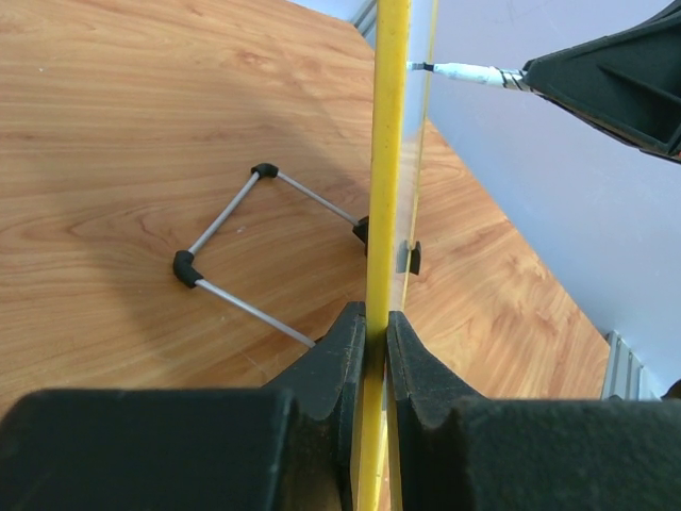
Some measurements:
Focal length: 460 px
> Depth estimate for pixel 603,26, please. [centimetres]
About 66.0 cm
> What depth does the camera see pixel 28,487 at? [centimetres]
About 3.1 cm
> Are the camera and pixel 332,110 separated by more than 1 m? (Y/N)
N
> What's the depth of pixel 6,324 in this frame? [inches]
About 8.5 in
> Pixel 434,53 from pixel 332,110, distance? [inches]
About 14.3 in
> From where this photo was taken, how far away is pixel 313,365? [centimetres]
About 9.3 cm
